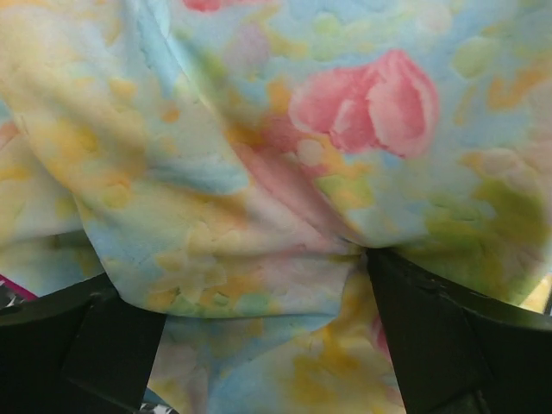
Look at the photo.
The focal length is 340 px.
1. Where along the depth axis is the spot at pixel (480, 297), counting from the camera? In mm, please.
Around 90 millimetres
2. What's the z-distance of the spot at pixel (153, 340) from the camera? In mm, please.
Around 118 millimetres
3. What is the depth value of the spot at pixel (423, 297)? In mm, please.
Around 95 millimetres
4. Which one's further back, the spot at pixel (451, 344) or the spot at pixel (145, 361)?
The spot at pixel (145, 361)
